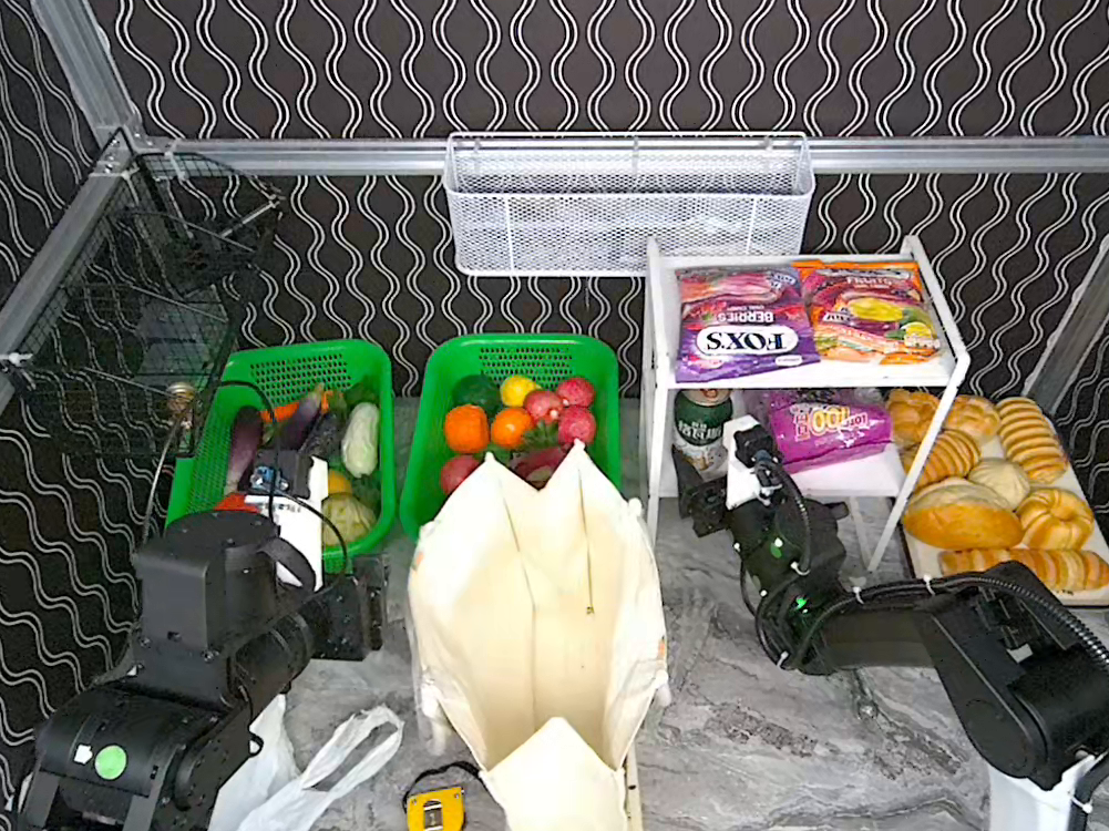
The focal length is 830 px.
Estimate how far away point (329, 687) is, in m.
0.952
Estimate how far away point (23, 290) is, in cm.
77.3
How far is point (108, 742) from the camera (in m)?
0.398
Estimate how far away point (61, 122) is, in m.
0.853
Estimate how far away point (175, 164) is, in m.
0.931
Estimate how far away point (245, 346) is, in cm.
119.1
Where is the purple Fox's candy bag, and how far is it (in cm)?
(727, 320), 79.5 cm
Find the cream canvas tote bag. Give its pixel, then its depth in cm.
(535, 622), 98.9 cm
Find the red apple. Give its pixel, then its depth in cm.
(575, 422), 114.0 cm
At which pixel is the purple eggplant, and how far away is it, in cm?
(249, 428), 116.3 cm
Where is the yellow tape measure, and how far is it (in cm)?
(437, 817), 84.0 cm
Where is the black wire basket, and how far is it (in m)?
(125, 341), 0.953 m
